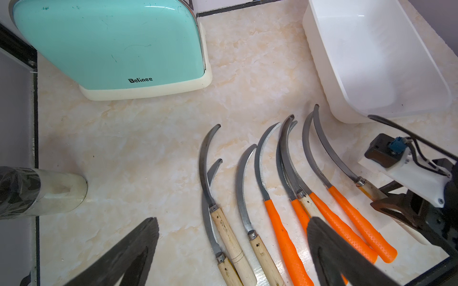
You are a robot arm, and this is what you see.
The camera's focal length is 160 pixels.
is the wooden handle at (237,257) left of the jaws
Write 1 for yes and 0 for no. -> 0
The orange handle at (387,251), left or right of the fingertips, and how much? (in mm) -> right by 284
Which way in the onboard image, up or down, gets the tool pointing at the orange handle at (387,251)? -> down
The gripper needs to line up with the mint toaster; what side-to-side move does that take? (in mm) -> left by 158
In the approach direction, what's the distance between the fingertips and the mint toaster? (in mm) Leave out the unit. -> 220
